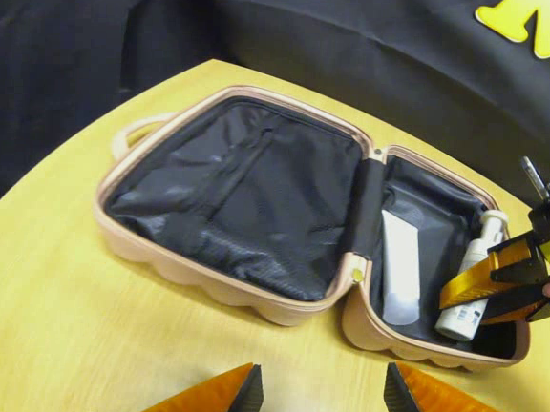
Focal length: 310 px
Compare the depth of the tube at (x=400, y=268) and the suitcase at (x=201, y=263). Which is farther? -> The tube.
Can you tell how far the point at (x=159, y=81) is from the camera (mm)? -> Around 675 mm.
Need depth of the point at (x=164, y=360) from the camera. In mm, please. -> Around 193 mm.
